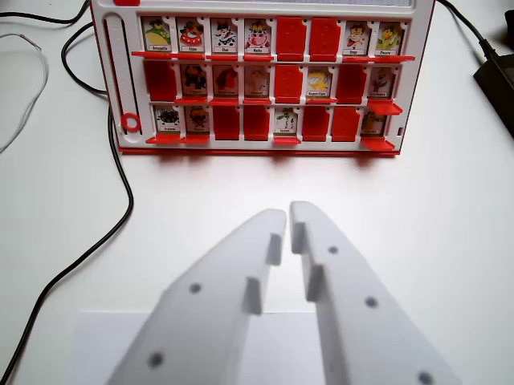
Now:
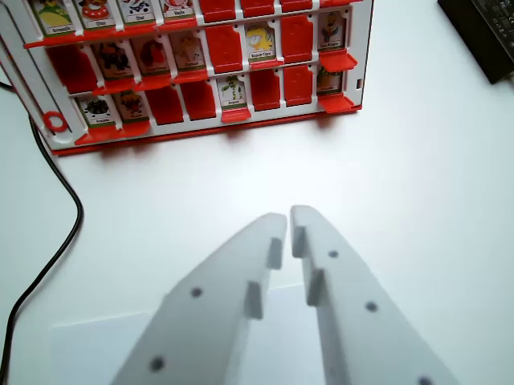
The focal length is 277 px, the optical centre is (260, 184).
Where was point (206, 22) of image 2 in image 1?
[278, 61]
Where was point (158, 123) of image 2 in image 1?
[216, 138]
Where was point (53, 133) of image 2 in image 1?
[125, 132]
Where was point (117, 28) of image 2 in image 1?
[205, 54]
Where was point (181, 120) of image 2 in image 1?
[237, 139]
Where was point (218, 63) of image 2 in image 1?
[280, 95]
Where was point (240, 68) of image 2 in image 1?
[297, 102]
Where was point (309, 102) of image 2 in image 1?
[353, 140]
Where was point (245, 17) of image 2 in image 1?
[311, 61]
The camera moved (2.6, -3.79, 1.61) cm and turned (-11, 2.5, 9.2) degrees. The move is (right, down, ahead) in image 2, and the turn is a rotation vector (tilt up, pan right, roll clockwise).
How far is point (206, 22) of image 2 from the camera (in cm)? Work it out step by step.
In image 1: (278, 61)
Lens distortion: small
With the camera's turn undone = (278, 61) rotated by (11, -2.5, -9.2) degrees = (241, -10)
Shift in x = 241 - 206 = 35 px
Pixels from centre = 241 - 260 = -19 px
Depth = (focal length * move right - pixels from centre * move ahead) / shift = (277 * 2.6 - (-19) * 1.61) / 35 = (720.2 - (-30.59)) / 35 = 750.79 / 35 = 21.5 cm
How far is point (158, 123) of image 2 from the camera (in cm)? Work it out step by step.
In image 1: (216, 138)
Lens distortion: small
With the camera's turn undone = (216, 138) rotated by (11, -2.5, -9.2) degrees = (189, 90)
Shift in y = 90 - 123 = -33 px
Pixels from centre = 90 - 184 = -94 px
Depth = (focal length * move down - pixels from centre * move ahead) / shift = (277 * (-3.79) - (-94) * 1.61) / (-33) = (-1049.83 - (-151.34)) / (-33) = -898.49 / (-33) = 27.2 cm
